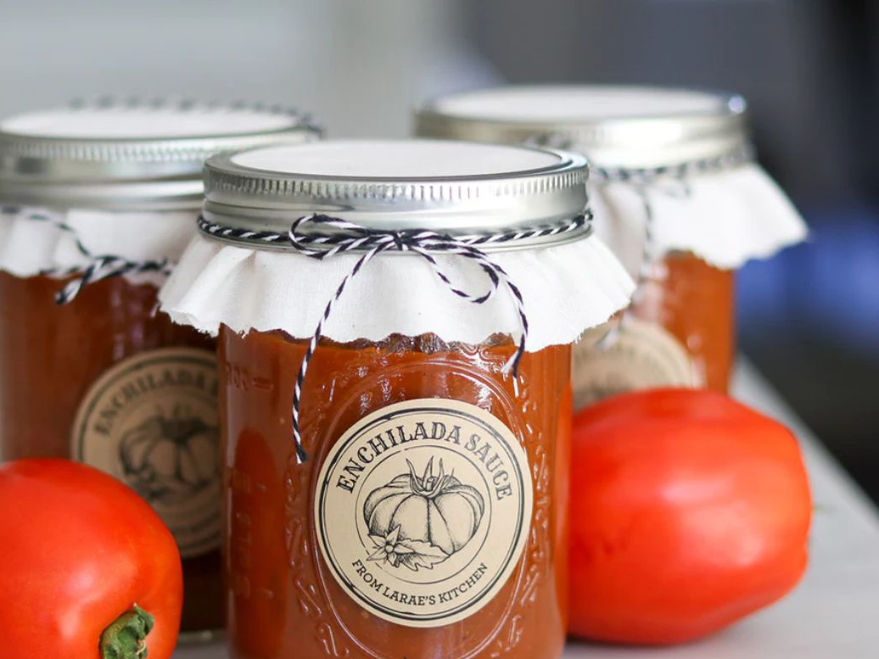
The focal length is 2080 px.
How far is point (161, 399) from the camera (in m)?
0.546
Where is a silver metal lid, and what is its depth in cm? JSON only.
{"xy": [395, 185], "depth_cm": 47.0}
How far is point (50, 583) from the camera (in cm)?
48.3
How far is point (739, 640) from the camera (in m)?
0.556
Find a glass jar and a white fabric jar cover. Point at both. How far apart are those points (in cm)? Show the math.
Glass jar: pixel (394, 417), depth ≈ 47.9 cm
White fabric jar cover: pixel (395, 275), depth ≈ 47.0 cm
Difference across the image ≈ 3.2 cm
Depth difference = 47.9 - 47.0 = 0.9 cm
Straight-line distance = √(difference across the image² + depth difference²) = √(3.2² + 0.9²) = 3.3 cm
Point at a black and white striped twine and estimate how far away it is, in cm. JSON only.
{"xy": [394, 243], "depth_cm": 47.0}
